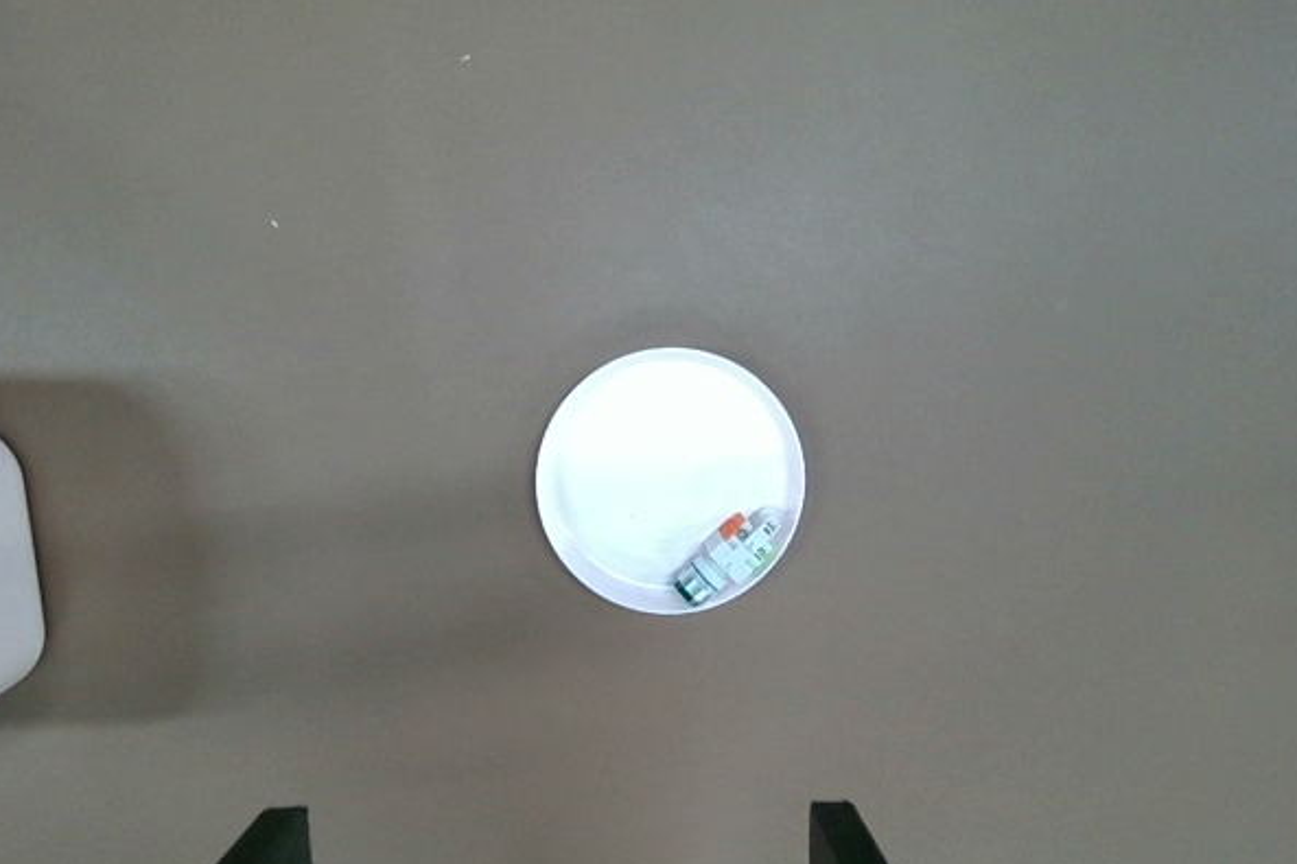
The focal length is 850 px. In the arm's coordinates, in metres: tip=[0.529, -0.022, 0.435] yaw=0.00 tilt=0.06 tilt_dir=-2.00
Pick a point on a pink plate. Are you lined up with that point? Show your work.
Pink plate: pixel (646, 475)
Going straight down, the gripper lands at: (612, 486)
Gap right in the picture: about 0.024 m
Gap up in the picture: about 0.008 m
Picture right, in the arm's axes = (cos(yaw), sin(yaw)) = (cos(0.00), sin(0.00)) = (1.000, 0.000)
Picture up, in the arm's axes = (-sin(yaw), cos(yaw)) = (0.000, 1.000)
Move = gap right * picture right + gap up * picture up = 0.024 * (1.000, 0.000) + 0.008 * (0.000, 1.000) = (0.024, 0.008) m
New position = tip + move = (0.529, -0.022) + (0.024, 0.008) = (0.553, -0.014) m
Length of the move = sqrt(0.024^2 + 0.008^2) = 0.025 m
Lined up (within 0.02 m)? 0.025 >= 0.02, so no
